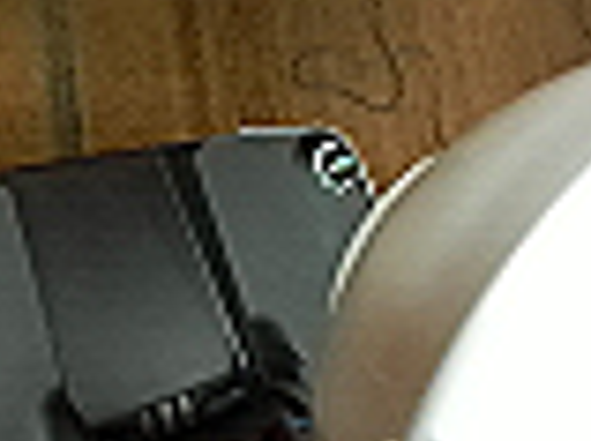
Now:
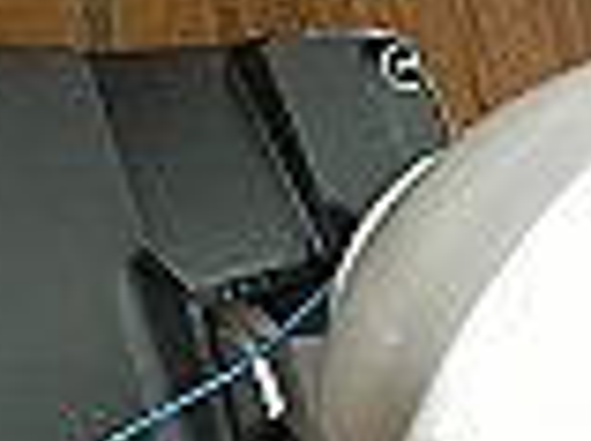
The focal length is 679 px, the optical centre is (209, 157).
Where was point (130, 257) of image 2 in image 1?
[43, 400]
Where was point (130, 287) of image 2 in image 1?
[42, 431]
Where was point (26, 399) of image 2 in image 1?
out of view
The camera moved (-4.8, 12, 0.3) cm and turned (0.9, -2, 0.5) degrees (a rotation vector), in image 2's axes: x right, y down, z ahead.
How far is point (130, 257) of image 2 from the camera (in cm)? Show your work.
Match in image 1: (43, 400)
Lens distortion: small
Without the rotation = (43, 400) rotated by (-0.9, 2, -0.5) degrees = (69, 411)
Shift in y = 411 - 257 = 154 px
Pixels from centre = 411 - 157 = 254 px
Depth = (focal length · move down - pixels from centre · move ahead) / shift = (679 · 12 - 254 · 0.3) / 154 = (8148 - 76.2) / 154 = 8071.8 / 154 = 52.4 cm
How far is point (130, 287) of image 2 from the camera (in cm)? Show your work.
Match in image 1: (42, 431)
Lens distortion: small
Without the rotation = (42, 431) rotated by (-0.9, 2, -0.5) degrees = (68, 443)
Shift in y = 443 - 287 = 156 px
Pixels from centre = 443 - 157 = 286 px
Depth = (focal length · move down - pixels from centre · move ahead) / shift = (679 · 12 - 286 · 0.3) / 156 = (8148 - 85.8) / 156 = 8062.2 / 156 = 51.7 cm
